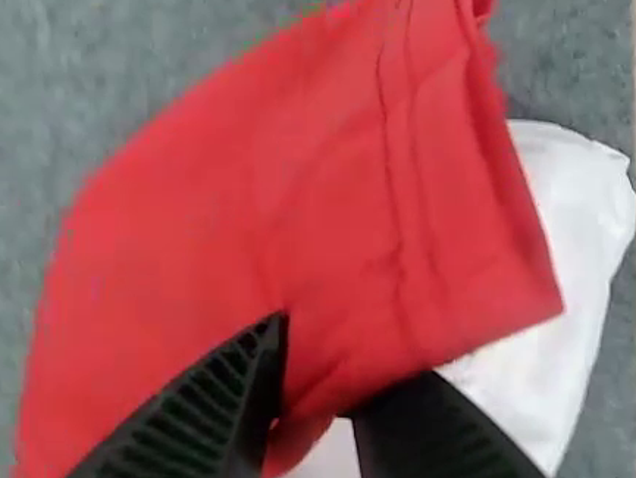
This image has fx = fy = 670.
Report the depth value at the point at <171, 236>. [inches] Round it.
10 inches.

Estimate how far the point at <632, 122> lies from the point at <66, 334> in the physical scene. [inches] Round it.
9 inches.

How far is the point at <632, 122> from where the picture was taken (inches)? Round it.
10 inches.

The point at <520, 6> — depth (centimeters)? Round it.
27 centimeters.

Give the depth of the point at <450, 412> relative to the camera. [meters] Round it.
0.10 meters.

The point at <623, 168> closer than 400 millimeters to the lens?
Yes.

